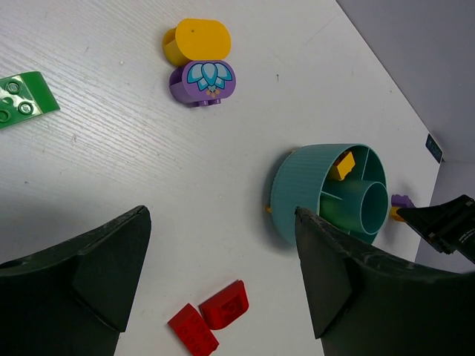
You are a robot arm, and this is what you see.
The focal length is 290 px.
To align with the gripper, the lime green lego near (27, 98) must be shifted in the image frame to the right.
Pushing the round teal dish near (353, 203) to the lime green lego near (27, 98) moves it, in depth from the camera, closer
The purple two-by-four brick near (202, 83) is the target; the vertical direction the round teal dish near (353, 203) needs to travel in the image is up.
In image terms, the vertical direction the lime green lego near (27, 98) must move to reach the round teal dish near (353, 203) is down.
